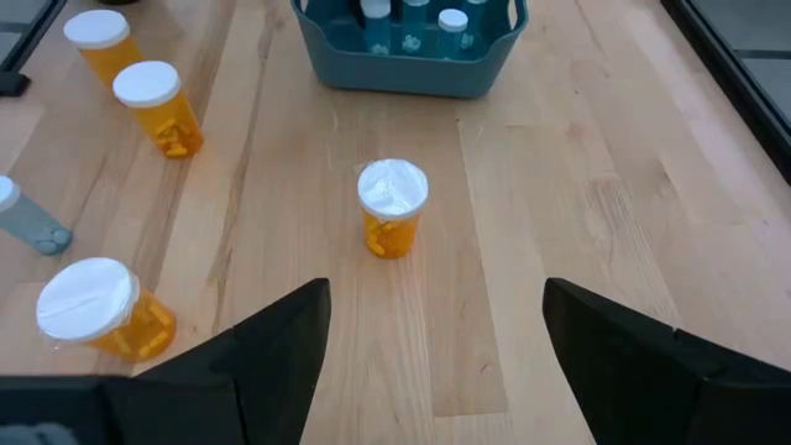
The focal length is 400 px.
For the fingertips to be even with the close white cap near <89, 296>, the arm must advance 8.2 centimetres.
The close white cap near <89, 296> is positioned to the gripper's left.
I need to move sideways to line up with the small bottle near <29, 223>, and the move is 25.3 centimetres left.
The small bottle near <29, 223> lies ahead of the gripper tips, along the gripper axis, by 14.7 centimetres.
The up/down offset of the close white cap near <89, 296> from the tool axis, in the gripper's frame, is 5.1 centimetres down.
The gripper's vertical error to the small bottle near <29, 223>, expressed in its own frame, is 3.5 centimetres down.
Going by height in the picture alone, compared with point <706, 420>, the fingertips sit higher.
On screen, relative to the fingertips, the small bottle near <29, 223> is higher.
